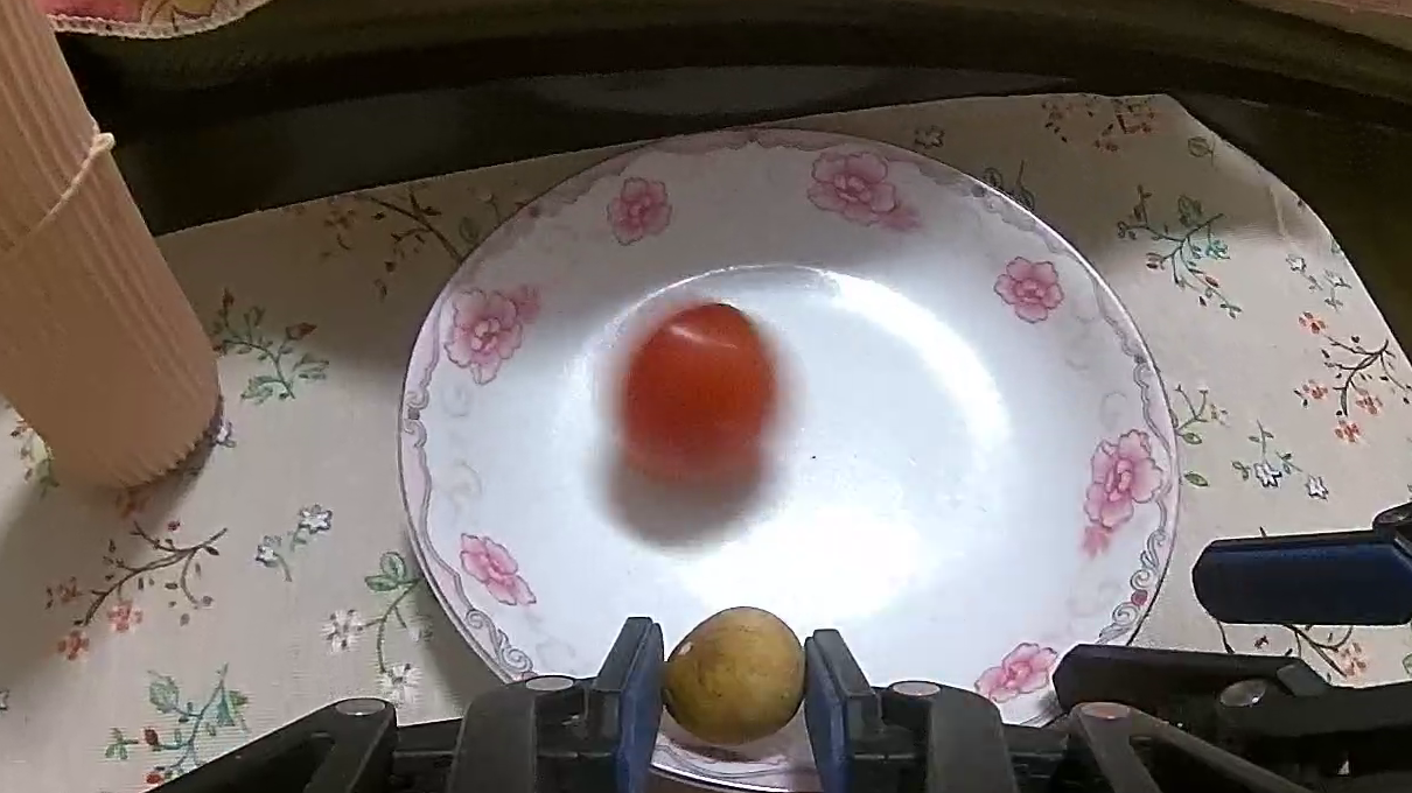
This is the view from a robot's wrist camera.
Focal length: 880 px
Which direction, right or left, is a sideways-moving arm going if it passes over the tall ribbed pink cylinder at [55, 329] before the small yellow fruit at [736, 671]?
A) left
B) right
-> B)
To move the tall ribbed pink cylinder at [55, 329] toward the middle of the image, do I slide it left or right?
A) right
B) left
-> A)
